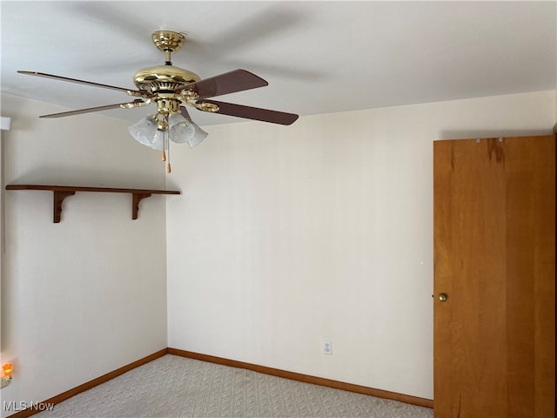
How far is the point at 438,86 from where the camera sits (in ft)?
8.18

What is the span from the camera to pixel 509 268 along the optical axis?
2529 millimetres

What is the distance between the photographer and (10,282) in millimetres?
2666

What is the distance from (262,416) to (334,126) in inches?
89.3

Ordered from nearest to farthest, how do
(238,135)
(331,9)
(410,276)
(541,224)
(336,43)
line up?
1. (331,9)
2. (336,43)
3. (541,224)
4. (410,276)
5. (238,135)

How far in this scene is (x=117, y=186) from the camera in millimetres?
3455

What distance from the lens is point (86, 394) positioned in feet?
10.1

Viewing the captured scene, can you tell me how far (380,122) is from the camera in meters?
3.04

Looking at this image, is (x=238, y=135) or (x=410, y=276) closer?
(x=410, y=276)

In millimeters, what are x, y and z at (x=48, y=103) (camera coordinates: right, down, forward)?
(-1704, -783, 2881)

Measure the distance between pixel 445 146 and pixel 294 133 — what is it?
123 cm

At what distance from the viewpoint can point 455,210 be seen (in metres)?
2.64

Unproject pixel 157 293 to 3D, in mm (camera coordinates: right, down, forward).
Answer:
(-1197, 834, 3867)

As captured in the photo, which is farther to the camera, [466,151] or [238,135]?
[238,135]

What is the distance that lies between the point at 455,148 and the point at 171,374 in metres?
2.97

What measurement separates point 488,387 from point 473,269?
785mm

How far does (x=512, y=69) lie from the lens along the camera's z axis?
7.14ft

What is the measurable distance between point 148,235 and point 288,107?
1852mm

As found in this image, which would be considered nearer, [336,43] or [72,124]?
[336,43]

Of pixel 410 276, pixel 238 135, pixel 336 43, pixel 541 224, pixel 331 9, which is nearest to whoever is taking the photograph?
pixel 331 9

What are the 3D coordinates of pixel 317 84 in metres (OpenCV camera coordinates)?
(0.24, -0.78, 2.45)

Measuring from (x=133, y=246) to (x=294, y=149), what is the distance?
173cm

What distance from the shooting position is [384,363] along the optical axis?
120 inches
